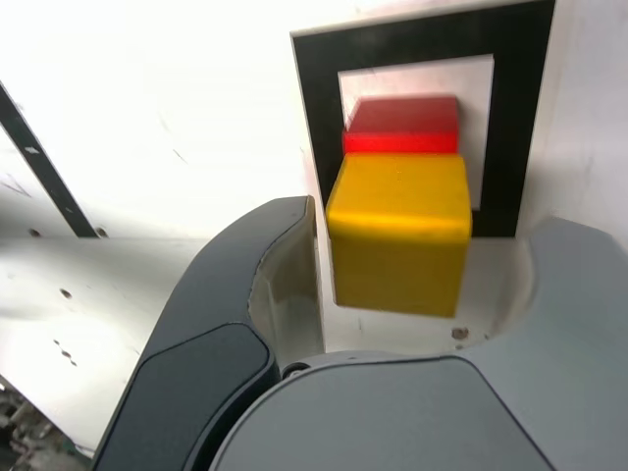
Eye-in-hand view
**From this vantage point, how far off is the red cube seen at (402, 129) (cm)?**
13.7 centimetres

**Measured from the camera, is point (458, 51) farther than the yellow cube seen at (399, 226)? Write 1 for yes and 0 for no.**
1

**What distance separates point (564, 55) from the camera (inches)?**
5.6 inches

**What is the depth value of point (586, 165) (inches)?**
6.4 inches

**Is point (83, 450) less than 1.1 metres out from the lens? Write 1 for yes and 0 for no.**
1

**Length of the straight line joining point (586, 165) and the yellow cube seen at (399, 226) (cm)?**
11.3 centimetres

